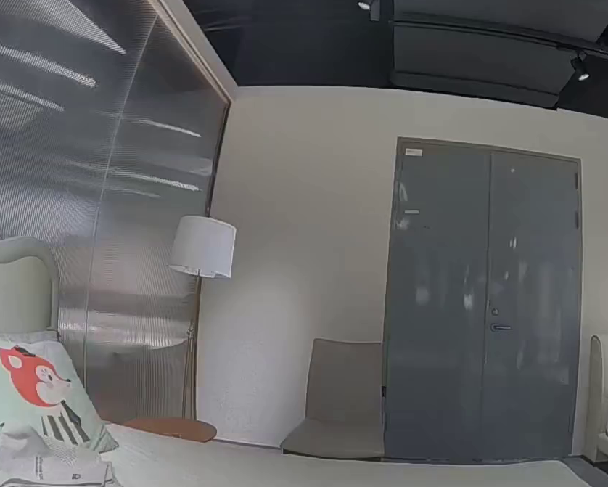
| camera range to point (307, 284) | 289 centimeters |
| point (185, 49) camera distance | 257 centimeters |
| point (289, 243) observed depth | 298 centimeters |
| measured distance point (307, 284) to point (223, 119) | 151 centimeters |
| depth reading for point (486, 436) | 244 centimeters |
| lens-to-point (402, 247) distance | 282 centimeters |
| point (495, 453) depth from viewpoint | 240 centimeters |
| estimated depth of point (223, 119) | 329 centimeters |
